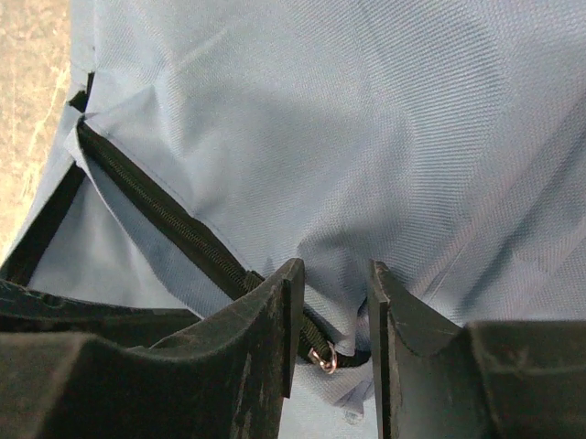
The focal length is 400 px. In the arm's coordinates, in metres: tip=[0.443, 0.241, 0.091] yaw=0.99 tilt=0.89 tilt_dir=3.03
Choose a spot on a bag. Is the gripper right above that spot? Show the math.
Bag: pixel (474, 142)
Spot straight below the gripper: (336, 267)
Error right in the image ≈ 0.051 m
Error up in the image ≈ 0.044 m
Image right, in the arm's axes = (cos(yaw), sin(yaw)) = (cos(0.99), sin(0.99)) = (0.549, 0.836)
Image up, in the arm's axes = (-sin(yaw), cos(yaw)) = (-0.836, 0.549)
Move = error right × image right + error up × image up = 0.051 × (0.549, 0.836) + 0.044 × (-0.836, 0.549) = (-0.009, 0.067) m
New position = tip + move = (0.443, 0.241) + (-0.009, 0.067) = (0.434, 0.308) m
Distance to move = √((-0.009)² + 0.067²) = 0.068 m
Lined up (within 0.02 m)? 0.068 ≥ 0.02, so no
